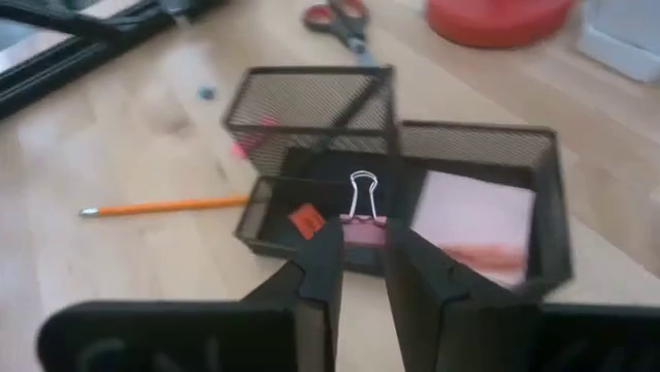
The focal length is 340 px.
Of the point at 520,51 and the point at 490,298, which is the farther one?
the point at 520,51

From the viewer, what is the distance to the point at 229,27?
450 millimetres

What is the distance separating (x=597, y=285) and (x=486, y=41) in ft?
0.800

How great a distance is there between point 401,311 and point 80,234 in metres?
0.338

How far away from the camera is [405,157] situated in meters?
0.273

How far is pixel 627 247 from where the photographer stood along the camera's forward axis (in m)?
0.222

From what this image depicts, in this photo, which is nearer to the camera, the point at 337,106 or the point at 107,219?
the point at 337,106

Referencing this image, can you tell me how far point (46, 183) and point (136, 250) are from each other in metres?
0.160

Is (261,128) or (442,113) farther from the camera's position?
(442,113)

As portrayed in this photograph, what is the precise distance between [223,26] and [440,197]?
1.240 feet

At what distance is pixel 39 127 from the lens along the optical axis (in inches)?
16.12

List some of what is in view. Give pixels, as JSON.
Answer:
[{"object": "pink binder clip", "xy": [361, 211]}]

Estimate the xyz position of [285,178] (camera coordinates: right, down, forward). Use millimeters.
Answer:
(-32, -6, 250)

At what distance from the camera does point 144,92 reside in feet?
1.342

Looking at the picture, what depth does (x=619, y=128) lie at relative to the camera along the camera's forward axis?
269 millimetres

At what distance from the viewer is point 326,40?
1.305 ft

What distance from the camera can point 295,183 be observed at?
250 millimetres

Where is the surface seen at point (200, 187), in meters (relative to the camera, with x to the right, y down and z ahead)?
(-0.120, 0.002, 0.315)
